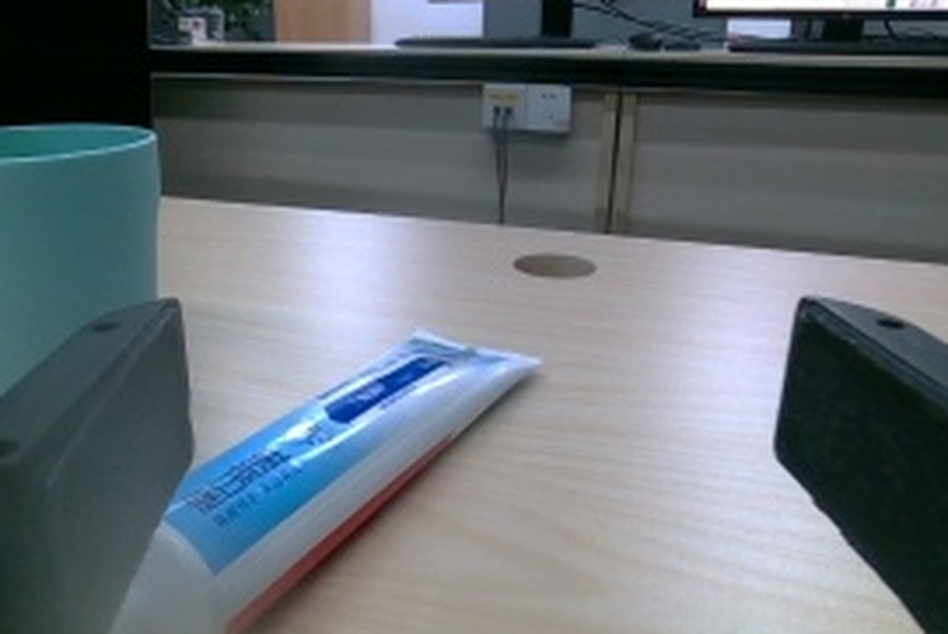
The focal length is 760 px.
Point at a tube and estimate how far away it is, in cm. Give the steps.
Pixel: (278, 499)
Edge pixels: (249, 439), (340, 541)
Span in the image = sqrt((340 - 249)^2 + (541 - 439)^2) = 137 px
Real span ≈ 3.5 cm
Depth = focal length * real span / span in the image = 760 * 3.5 / 137 = 19.4 cm
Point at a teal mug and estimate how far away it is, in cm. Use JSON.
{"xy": [19, 204], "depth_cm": 21.8}
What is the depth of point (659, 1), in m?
1.770
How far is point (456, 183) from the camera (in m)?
1.564
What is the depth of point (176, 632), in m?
0.157
